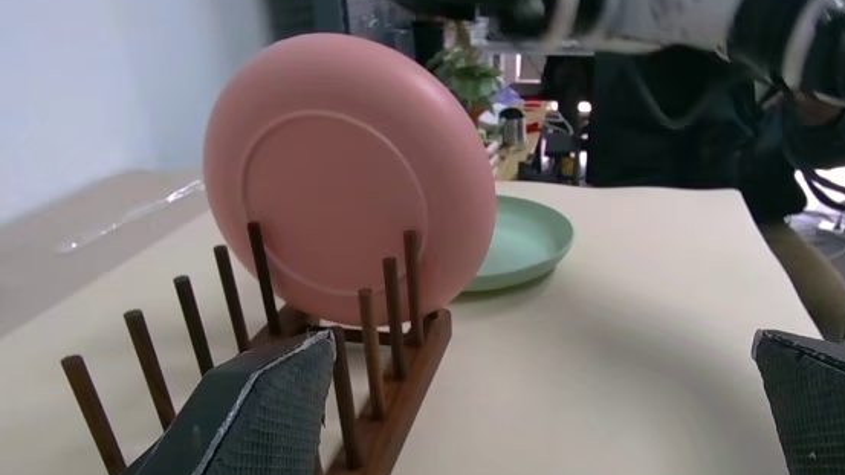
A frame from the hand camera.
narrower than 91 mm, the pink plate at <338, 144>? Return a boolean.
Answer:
false
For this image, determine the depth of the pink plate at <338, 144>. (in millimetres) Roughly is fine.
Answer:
325 mm
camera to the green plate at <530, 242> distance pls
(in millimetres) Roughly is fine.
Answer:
567 mm
